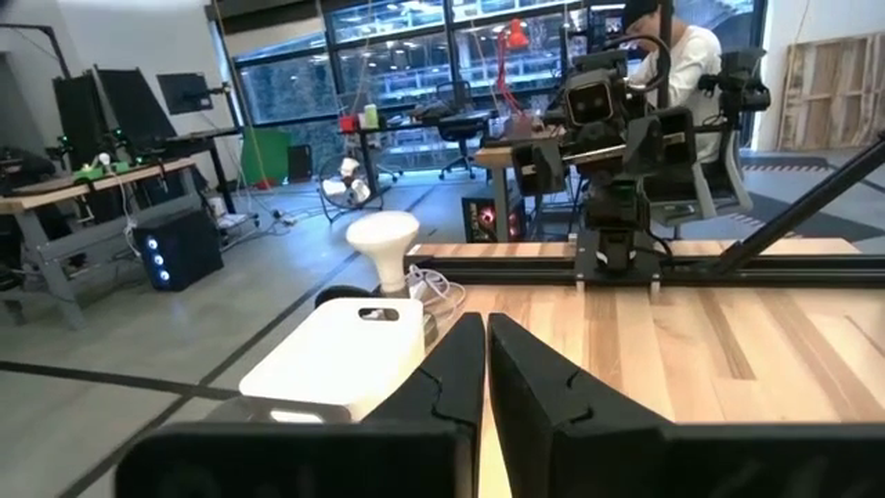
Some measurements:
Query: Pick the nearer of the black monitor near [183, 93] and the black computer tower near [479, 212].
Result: the black computer tower
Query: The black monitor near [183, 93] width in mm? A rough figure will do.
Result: 370 millimetres
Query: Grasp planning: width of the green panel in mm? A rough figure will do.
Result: 490 millimetres
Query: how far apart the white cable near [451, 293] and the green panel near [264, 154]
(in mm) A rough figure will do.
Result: 4894 millimetres
